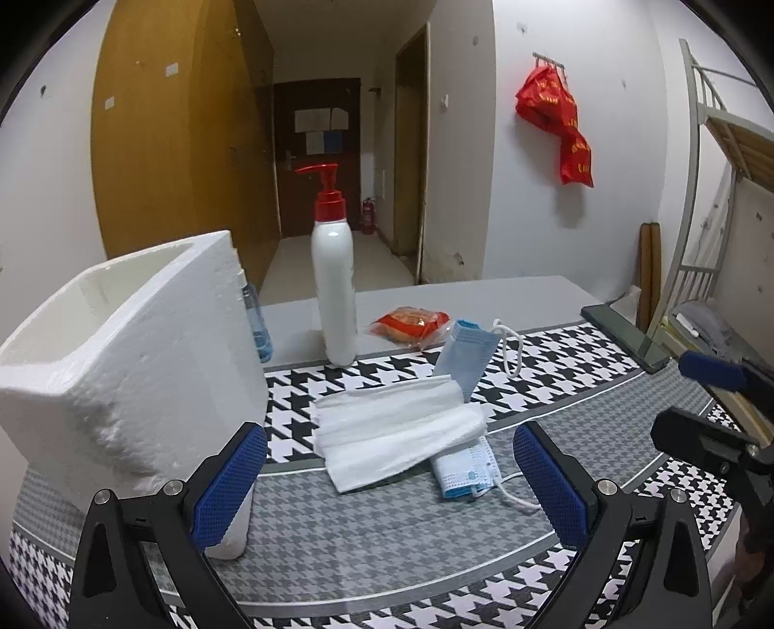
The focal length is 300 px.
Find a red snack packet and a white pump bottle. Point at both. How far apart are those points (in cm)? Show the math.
Red snack packet: at (409, 324), depth ~ 33.6 cm
White pump bottle: at (334, 286), depth ~ 25.6 cm
Difference in the image plane ~ 7.7 cm
Depth difference = 33.6 - 25.6 = 8.0 cm
Distance = sqrt(difference in the image plane**2 + depth difference**2) = sqrt(7.7**2 + 8.0**2) = 11.1 cm
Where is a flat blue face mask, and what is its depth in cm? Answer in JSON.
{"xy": [465, 470], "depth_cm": 18.4}
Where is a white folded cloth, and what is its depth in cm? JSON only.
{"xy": [397, 436], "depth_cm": 20.4}
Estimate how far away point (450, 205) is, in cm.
153.3
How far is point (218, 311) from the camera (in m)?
0.16
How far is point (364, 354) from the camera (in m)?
0.32
